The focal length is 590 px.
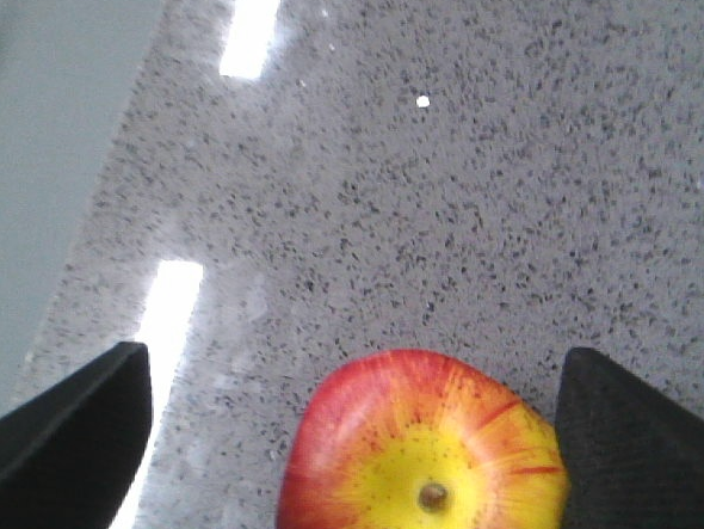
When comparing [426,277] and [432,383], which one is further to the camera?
[426,277]

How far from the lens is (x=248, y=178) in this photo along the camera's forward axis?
0.23 m

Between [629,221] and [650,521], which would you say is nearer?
[650,521]

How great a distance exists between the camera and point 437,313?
205 millimetres

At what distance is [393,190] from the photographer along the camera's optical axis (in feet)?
0.74

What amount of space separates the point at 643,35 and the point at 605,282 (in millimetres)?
111

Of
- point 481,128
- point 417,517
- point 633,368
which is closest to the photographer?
point 417,517

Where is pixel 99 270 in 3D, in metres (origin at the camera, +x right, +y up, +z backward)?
(-0.095, -0.002, -0.226)

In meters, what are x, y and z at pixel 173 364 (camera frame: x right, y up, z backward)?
(-0.062, -0.035, -0.209)

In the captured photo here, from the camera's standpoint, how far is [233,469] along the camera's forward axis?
0.636 ft

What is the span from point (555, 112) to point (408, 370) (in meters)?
0.14

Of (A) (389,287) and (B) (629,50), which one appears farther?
(B) (629,50)

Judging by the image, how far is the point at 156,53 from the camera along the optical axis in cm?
26.4

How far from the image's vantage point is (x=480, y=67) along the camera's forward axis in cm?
24.1

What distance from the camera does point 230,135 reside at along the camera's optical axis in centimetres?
24.2

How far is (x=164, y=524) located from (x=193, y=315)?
0.07 m

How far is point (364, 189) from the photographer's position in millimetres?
226

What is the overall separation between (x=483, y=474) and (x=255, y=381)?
0.10m

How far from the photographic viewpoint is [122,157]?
0.802ft

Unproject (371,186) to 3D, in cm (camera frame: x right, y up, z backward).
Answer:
(0.8, 3.0, -22.6)

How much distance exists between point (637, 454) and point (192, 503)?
14.8 centimetres

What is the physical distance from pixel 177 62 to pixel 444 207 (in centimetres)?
13.8

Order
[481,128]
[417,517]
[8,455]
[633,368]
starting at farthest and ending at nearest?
1. [481,128]
2. [633,368]
3. [417,517]
4. [8,455]
